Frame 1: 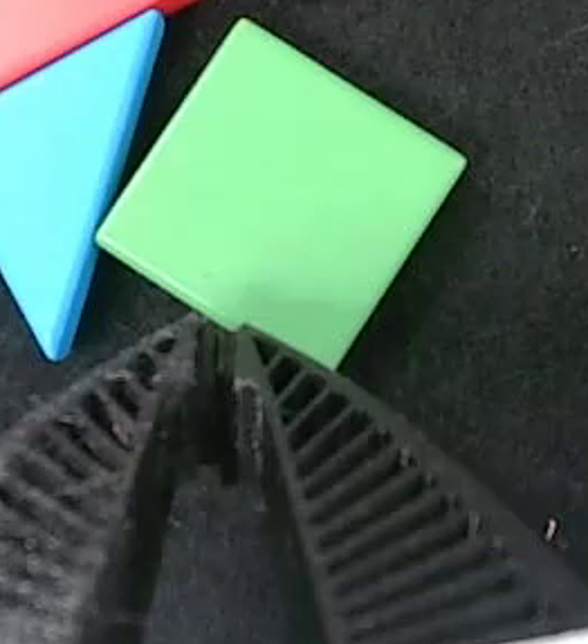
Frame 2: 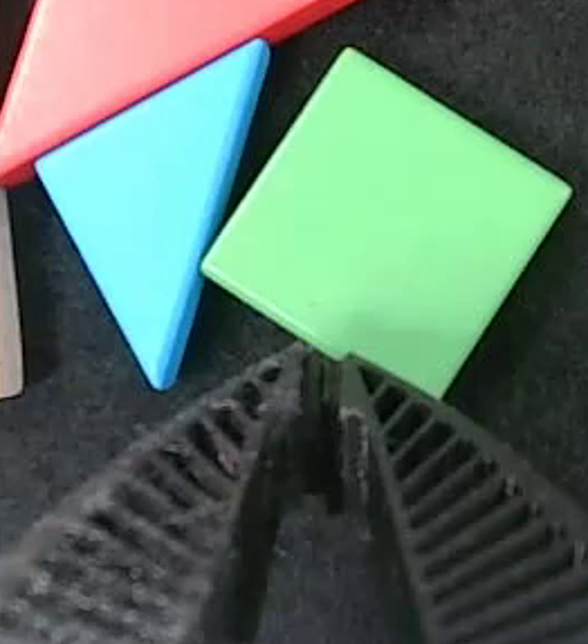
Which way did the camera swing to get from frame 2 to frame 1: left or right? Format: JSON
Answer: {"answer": "right"}
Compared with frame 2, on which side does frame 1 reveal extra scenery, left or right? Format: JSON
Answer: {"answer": "right"}
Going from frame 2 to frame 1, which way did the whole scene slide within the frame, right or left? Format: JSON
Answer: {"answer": "left"}
